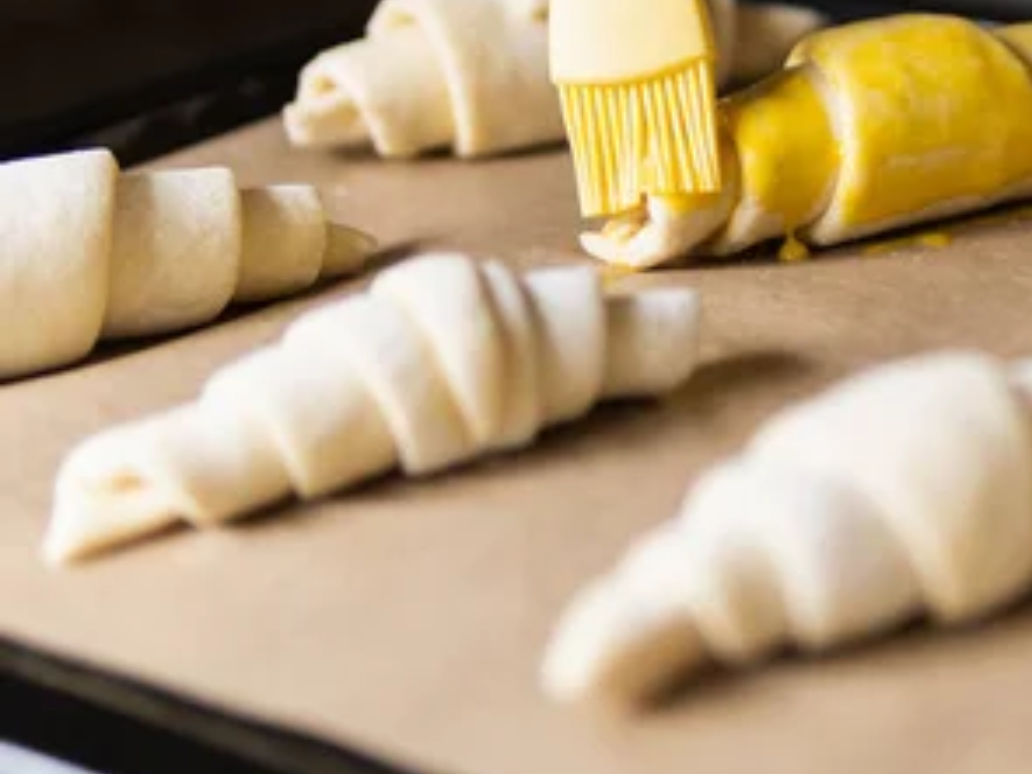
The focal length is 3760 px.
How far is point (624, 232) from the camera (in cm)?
70.7
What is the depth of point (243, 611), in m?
0.590
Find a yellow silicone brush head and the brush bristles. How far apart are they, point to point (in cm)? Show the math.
Yellow silicone brush head: at (634, 68), depth ≈ 69.1 cm
Brush bristles: at (641, 138), depth ≈ 69.6 cm
Difference across the image ≈ 1.3 cm
Depth difference = 69.6 − 69.1 = 0.5 cm
Straight-line distance = √(difference across the image² + depth difference²) = √(1.3² + 0.5²) = 1.4 cm
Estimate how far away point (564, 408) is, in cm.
63.3
